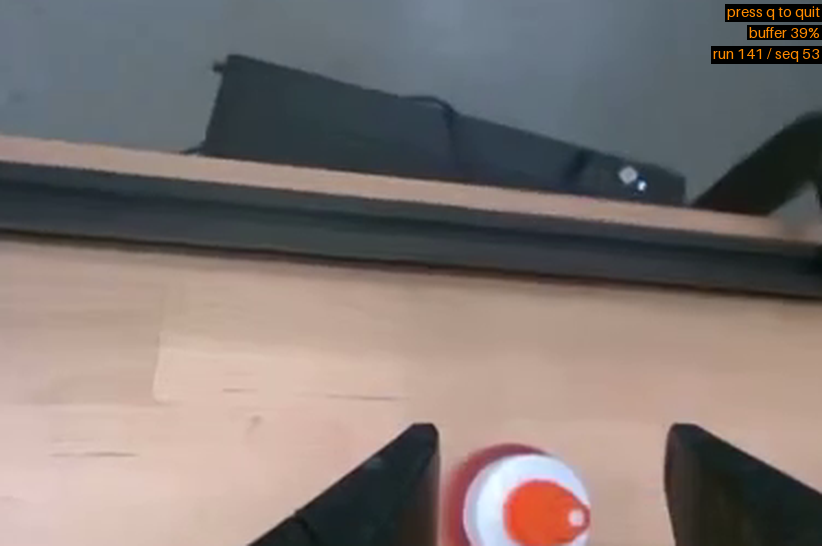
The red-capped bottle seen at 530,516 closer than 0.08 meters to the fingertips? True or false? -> true
